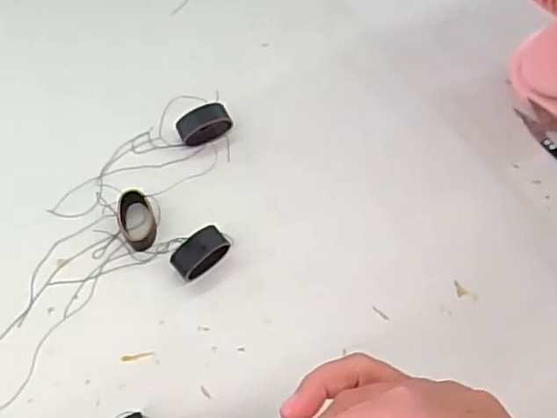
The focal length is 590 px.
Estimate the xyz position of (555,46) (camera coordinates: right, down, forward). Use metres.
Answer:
(0.212, -0.124, 0.453)

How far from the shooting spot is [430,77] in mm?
464

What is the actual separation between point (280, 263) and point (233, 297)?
3.9 cm

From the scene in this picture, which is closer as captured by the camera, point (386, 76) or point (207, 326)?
point (207, 326)

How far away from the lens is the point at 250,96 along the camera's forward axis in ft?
1.517

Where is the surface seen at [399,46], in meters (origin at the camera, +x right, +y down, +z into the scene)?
(0.098, -0.131, 0.480)

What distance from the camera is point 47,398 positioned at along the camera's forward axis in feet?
1.167

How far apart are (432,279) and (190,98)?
220 millimetres

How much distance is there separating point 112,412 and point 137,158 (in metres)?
0.179

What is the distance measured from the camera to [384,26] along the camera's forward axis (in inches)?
19.33

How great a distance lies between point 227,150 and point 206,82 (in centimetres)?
7.5

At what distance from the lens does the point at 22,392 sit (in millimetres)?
356

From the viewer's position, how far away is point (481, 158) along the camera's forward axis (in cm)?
43.1

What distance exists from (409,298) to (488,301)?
52 millimetres

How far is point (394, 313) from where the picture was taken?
384 millimetres

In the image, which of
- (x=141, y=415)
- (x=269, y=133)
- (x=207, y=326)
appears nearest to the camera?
(x=141, y=415)

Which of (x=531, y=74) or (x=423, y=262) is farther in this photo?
(x=531, y=74)

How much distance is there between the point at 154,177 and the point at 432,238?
0.655 feet

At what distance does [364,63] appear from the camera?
1.553 feet

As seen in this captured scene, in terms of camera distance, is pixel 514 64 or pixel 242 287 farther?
pixel 514 64

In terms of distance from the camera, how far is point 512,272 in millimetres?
398

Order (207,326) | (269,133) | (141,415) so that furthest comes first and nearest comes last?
1. (269,133)
2. (207,326)
3. (141,415)

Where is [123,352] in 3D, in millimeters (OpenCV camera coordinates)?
(-97, 90, 371)
